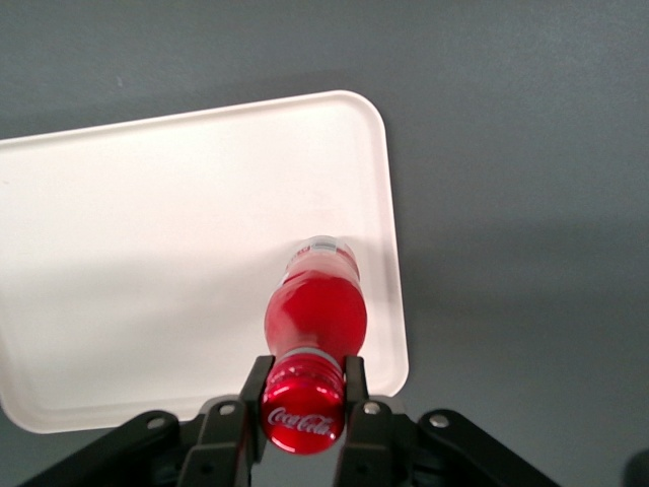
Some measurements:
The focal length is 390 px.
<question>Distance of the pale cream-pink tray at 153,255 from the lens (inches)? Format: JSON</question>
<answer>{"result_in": 11.7}</answer>
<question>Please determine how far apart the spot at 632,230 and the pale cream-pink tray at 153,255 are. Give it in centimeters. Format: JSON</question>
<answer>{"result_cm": 35.9}</answer>
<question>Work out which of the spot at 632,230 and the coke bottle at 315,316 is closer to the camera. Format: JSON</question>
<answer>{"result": "coke bottle at 315,316"}</answer>
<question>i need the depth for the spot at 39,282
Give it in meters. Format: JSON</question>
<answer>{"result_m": 0.304}</answer>
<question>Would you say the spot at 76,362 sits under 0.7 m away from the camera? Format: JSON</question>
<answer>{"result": true}</answer>
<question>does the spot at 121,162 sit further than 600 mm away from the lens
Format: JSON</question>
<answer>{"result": false}</answer>
